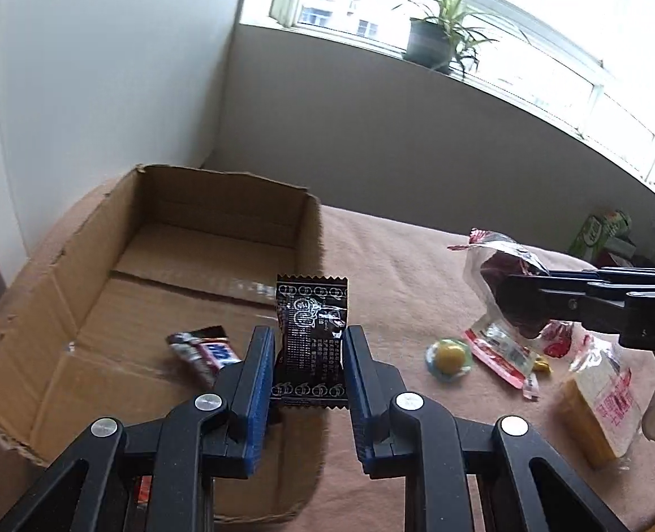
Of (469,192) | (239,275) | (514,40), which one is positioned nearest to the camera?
(239,275)

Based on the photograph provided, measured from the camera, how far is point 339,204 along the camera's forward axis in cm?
85.1

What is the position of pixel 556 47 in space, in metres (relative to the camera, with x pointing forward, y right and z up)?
(1.127, 1.102, 0.996)

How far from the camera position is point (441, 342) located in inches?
11.13

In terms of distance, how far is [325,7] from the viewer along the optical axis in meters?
1.147

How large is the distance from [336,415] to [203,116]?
613mm

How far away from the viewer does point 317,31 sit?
1180 mm

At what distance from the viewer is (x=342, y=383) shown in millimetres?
115

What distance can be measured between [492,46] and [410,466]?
169.9 centimetres

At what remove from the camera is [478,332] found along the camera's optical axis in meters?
0.305

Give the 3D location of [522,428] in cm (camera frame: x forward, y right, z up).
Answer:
(6.7, 4.6, -3.9)

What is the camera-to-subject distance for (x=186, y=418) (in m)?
0.071

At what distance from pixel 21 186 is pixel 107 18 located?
177mm

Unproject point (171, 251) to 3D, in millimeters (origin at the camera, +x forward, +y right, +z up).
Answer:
(278, -133, 12)

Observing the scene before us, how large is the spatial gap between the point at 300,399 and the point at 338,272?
21.6cm

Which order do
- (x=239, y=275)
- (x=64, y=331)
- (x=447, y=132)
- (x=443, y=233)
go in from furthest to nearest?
(x=447, y=132), (x=443, y=233), (x=239, y=275), (x=64, y=331)

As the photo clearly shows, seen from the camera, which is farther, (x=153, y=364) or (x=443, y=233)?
(x=443, y=233)

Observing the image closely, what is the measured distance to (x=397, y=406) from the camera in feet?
0.255

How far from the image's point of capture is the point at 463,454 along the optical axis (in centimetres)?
6.6

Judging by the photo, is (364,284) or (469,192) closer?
(364,284)

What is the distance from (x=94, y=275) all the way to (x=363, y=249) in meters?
0.256

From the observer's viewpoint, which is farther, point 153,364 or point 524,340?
point 153,364

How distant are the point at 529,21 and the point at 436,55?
0.974 m
